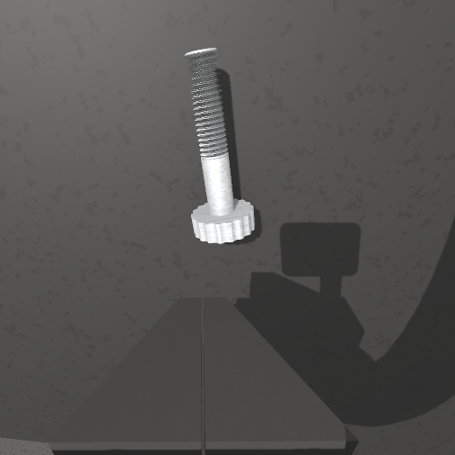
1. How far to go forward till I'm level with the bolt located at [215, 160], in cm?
8.5 centimeters
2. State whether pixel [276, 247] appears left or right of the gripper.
right
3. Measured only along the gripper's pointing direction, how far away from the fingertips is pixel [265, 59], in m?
0.114 meters
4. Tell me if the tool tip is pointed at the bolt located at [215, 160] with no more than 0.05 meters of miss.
yes
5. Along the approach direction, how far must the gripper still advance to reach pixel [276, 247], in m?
0.111 meters
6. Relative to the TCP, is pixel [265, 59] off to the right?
yes
